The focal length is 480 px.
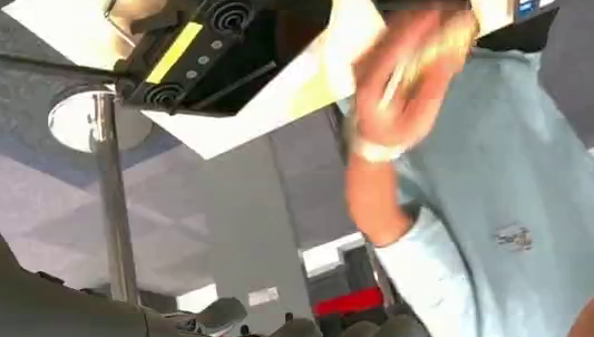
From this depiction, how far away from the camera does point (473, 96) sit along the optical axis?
29.12 inches

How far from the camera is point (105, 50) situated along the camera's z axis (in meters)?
0.47

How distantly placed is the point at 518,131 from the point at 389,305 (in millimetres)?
684

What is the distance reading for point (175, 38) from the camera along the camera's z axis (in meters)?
0.40

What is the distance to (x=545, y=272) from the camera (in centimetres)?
63.9

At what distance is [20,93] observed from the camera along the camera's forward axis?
1516mm

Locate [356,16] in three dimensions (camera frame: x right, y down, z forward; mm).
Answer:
(61, -157, 515)

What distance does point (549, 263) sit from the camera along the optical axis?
0.64 metres

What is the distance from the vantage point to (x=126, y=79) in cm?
43.0

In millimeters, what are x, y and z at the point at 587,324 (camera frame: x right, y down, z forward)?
(379, 203, 610)

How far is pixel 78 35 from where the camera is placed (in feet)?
1.47

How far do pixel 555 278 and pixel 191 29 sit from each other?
1.831 ft

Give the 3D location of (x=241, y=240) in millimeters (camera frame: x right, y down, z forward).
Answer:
(-130, 169, 1118)

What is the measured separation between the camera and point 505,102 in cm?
72.9

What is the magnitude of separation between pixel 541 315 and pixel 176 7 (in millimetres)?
579
